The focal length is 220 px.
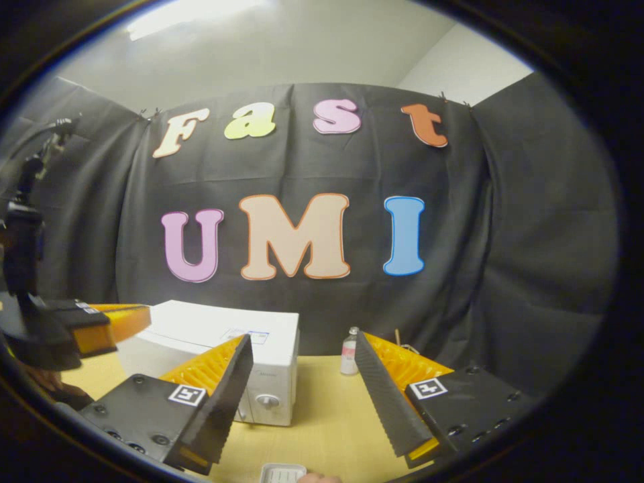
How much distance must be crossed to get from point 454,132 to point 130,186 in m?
1.615

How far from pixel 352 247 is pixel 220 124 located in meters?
0.850

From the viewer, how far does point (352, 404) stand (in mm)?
402

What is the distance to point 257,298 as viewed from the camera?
0.702m

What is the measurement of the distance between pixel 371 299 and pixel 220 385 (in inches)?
27.00

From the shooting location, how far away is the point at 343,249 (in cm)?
71.5

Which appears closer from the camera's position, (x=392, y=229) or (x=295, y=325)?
(x=295, y=325)

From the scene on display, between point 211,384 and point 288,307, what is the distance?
65.5 cm

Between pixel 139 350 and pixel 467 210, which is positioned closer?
pixel 139 350

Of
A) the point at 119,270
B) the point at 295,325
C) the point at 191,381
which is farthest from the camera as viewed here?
the point at 119,270

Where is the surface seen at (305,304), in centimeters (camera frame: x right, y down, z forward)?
(-5.3, 24.4, 70.0)

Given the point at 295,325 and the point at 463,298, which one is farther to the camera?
the point at 463,298

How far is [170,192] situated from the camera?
2.399 feet

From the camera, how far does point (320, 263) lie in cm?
71.0

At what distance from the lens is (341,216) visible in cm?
72.4

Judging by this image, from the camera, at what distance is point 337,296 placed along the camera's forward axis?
0.704m

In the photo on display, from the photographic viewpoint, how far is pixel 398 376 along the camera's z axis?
0.298 ft

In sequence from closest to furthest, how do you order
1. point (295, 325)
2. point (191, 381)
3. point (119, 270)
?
point (191, 381), point (295, 325), point (119, 270)

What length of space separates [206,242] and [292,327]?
489mm

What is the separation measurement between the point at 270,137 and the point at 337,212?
1.473ft

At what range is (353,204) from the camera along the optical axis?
72.9 centimetres

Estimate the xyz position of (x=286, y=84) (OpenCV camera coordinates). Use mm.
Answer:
(-151, -907, 802)

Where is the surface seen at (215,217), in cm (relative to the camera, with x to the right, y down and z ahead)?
(-39.1, -10.5, 71.7)
